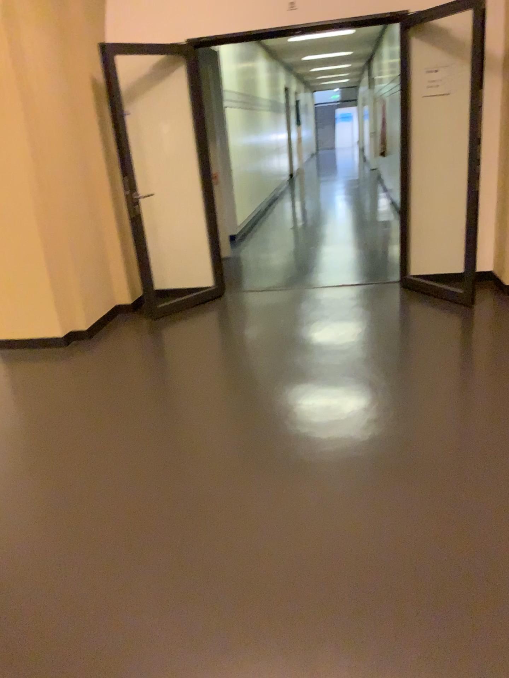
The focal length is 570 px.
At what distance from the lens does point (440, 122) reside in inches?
181

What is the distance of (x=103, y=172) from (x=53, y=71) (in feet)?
2.78

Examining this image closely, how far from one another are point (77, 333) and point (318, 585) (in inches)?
130

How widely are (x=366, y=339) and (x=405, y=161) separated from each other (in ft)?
5.80

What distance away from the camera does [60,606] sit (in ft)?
6.40

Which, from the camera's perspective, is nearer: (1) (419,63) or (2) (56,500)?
(2) (56,500)

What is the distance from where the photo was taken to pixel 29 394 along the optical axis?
12.1ft

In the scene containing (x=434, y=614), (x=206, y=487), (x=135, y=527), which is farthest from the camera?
(x=206, y=487)

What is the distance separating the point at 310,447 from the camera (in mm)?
2760

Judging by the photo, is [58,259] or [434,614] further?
[58,259]

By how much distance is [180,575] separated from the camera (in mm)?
2041

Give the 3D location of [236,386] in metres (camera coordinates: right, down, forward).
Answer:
(-0.11, 0.34, 3.50)

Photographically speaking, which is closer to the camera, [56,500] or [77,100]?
[56,500]

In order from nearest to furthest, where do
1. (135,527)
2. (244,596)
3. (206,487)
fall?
(244,596), (135,527), (206,487)

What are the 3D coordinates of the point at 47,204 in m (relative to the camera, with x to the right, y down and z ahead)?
(-1.51, -0.94, 4.17)

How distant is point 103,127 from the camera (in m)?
4.69

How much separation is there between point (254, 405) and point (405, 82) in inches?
121

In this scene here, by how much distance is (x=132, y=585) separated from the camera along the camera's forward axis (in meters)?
2.01

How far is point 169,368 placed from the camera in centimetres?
388

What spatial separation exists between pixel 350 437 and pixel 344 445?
8cm

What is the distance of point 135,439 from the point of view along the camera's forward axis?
9.85 feet

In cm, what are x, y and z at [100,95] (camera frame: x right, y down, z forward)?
(-126, -195, 468)

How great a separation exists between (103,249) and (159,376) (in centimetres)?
172
